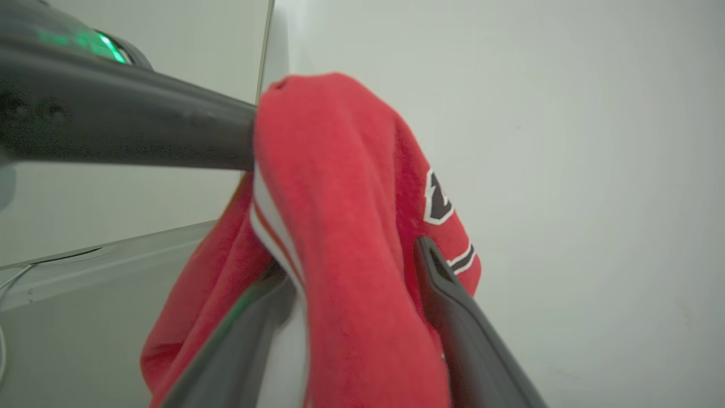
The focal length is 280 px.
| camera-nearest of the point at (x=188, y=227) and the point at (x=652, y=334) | The point at (x=652, y=334). |
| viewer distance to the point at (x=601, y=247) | 468 millimetres. |
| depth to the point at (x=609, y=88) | 419 millimetres. |
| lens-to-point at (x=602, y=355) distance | 494 millimetres. |
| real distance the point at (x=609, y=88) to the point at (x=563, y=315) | 414 millimetres. |
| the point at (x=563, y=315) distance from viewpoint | 528 millimetres. |
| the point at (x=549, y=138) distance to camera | 489 millimetres. |
